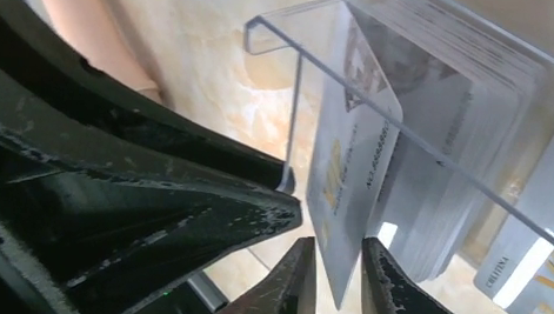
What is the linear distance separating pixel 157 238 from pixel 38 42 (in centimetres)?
6.5

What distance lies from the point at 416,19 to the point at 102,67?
0.240 meters

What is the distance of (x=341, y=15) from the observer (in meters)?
0.147

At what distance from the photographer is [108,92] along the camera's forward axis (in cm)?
16.6

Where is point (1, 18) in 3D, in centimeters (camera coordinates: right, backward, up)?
(-7.0, -14.3, 3.5)

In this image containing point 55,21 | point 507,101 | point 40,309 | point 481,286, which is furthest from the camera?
point 55,21

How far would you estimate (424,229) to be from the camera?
0.517 ft

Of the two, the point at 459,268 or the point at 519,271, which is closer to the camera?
the point at 519,271

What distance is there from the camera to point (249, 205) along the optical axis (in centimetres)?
17.2

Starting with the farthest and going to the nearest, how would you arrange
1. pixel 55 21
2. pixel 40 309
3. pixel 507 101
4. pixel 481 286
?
pixel 55 21 > pixel 481 286 > pixel 40 309 > pixel 507 101

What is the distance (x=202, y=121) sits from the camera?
0.326 metres

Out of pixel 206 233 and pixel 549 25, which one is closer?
pixel 549 25

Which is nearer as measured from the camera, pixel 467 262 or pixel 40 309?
pixel 40 309

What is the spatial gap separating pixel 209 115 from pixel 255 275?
124mm

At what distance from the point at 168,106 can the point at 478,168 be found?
253 mm

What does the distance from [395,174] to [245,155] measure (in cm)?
5.9

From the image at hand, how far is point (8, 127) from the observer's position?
0.122m

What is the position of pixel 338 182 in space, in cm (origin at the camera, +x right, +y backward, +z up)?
(2.0, -16.2, -0.8)

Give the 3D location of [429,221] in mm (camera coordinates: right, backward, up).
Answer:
(48, -154, -20)

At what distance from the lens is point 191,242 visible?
17.7 centimetres

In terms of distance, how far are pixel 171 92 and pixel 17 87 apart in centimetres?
21.3

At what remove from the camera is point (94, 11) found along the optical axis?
34.3 cm

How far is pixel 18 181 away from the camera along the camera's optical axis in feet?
0.447
